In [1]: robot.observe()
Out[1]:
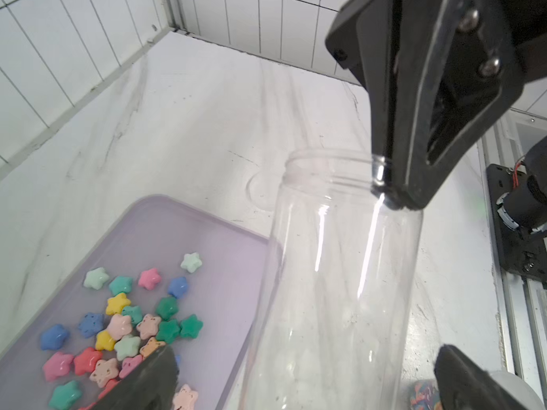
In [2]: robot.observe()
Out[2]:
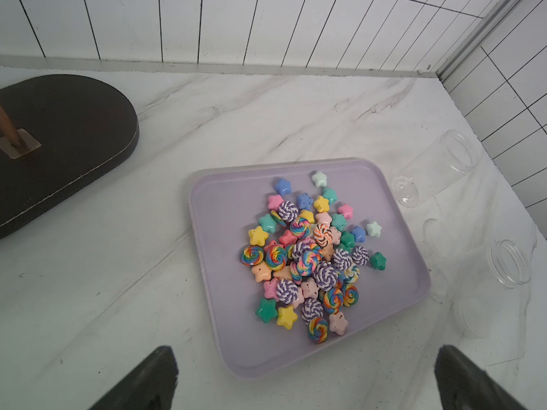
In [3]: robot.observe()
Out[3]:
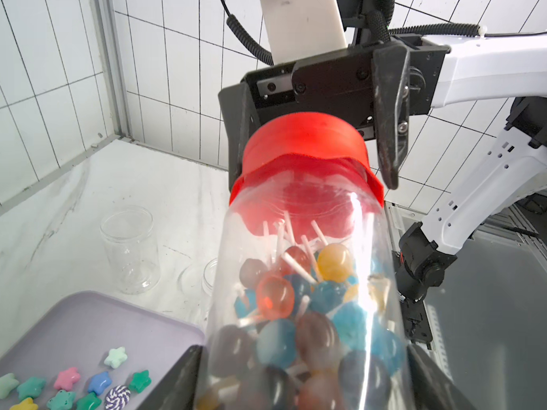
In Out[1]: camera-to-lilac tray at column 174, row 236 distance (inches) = 14.2
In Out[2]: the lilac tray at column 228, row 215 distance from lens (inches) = 12.7
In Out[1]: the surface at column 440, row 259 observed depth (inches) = 14.1
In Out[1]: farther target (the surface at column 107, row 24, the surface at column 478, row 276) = surface at column 107, row 24
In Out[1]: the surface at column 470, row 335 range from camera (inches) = 12.1
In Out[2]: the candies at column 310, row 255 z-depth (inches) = 11.9
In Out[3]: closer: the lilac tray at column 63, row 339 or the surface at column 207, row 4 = lilac tray at column 63, row 339
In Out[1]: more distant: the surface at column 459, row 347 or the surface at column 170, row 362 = surface at column 459, row 347
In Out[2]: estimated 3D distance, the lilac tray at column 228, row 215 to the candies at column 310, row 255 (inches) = 4.2
